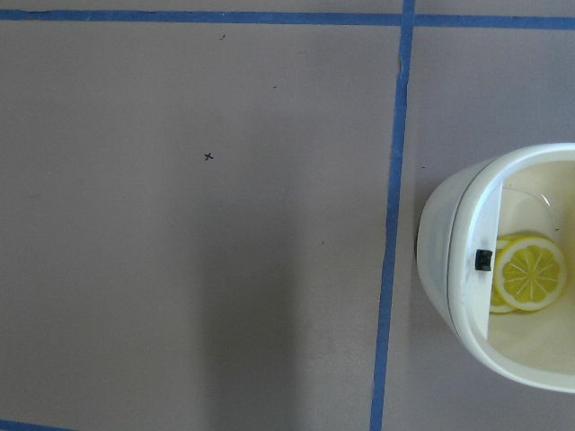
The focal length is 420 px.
### Roughly how much farther back than the spot at <483, 201> is the spot at <234, 211>? Report lengths in centimeters.
approx. 15.6 cm

### The lemon at <532, 273> — depth? Report lengths in centimeters.
approx. 34.3 cm

### I'd like to know the distance between the spot at <483, 201> and the lemon at <532, 273>. Report lengths in centimeters.
approx. 16.5 cm

### the depth at the spot at <432, 100>? Report lengths in centimeters.
approx. 35.5 cm

